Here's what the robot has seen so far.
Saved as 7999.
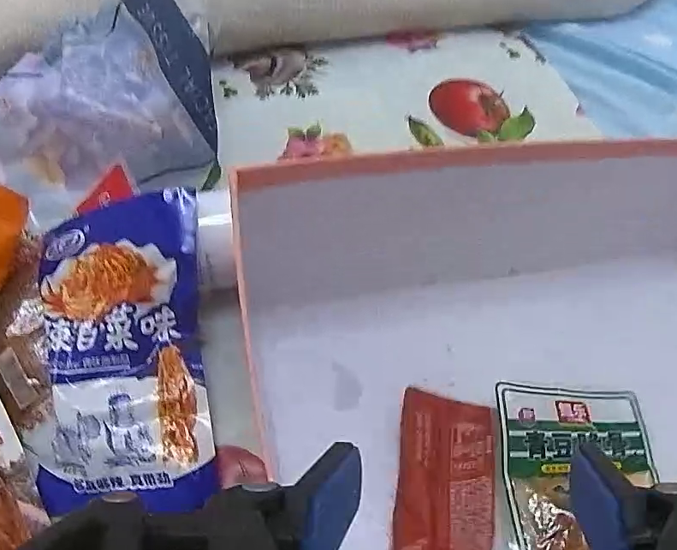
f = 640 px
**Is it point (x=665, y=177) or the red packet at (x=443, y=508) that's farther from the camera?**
Probably point (x=665, y=177).

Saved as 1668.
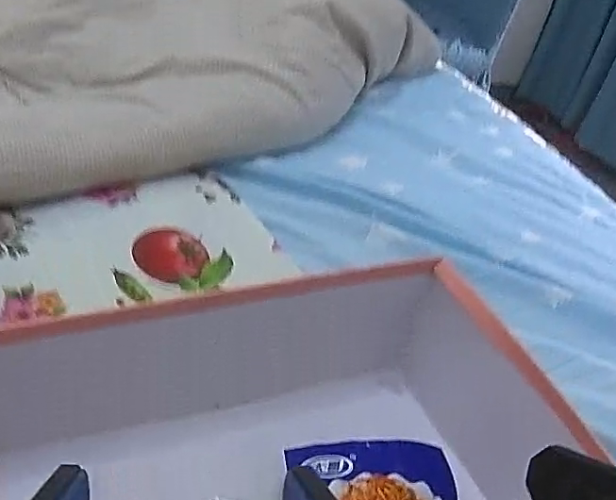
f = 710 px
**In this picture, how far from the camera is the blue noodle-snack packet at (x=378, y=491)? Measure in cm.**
That's 42.0 centimeters.

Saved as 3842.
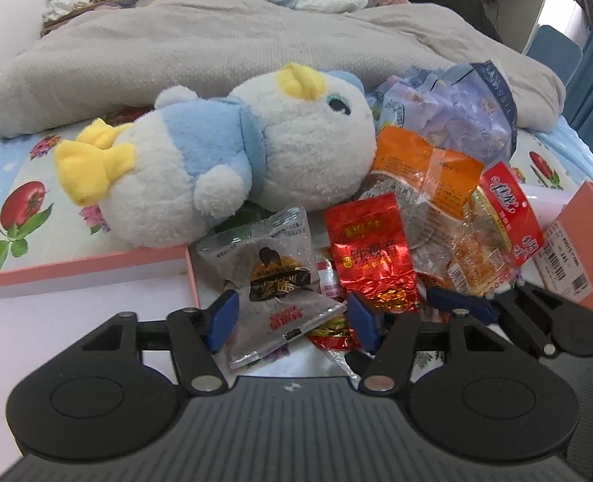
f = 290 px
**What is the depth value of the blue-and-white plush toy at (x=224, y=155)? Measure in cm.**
Close to 16.8 centimeters.

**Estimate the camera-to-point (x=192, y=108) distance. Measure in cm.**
Roughly 17.2 centimeters from the viewpoint.

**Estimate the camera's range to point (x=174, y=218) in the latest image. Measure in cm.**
It's 15.8 centimeters away.

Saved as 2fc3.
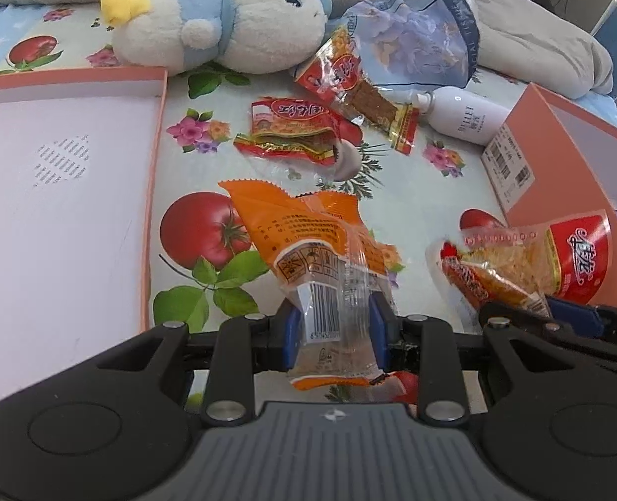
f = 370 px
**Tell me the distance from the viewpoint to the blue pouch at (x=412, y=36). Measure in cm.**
37.5 centimeters.

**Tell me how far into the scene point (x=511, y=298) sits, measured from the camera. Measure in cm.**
About 17.6 centimeters from the camera.

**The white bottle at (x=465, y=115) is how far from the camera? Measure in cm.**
Estimated at 36.1 centimeters.

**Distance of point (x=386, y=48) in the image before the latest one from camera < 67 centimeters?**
Yes

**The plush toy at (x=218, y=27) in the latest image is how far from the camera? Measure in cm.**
I'd estimate 29.2 centimeters.

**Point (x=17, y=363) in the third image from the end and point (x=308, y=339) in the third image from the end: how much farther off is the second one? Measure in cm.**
11.3 centimeters more distance.

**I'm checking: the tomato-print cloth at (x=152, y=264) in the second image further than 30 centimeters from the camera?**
Yes

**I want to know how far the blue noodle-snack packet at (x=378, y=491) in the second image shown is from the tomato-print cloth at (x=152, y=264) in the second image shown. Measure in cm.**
That's roughly 28.3 centimeters.

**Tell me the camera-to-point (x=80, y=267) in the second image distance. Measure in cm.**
Estimated at 56.6 centimeters.

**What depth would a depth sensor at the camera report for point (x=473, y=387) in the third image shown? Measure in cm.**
Maybe 5.3 centimeters.

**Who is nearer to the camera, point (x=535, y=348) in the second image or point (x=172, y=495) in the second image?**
Point (x=172, y=495) in the second image is closer to the camera.

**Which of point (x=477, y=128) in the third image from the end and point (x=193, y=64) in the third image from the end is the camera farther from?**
My answer is point (x=477, y=128) in the third image from the end.

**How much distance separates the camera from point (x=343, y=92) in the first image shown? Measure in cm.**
That's 50.1 centimeters.

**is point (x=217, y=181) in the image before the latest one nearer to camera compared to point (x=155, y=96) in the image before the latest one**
Yes

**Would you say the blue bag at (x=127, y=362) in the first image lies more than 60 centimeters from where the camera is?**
No

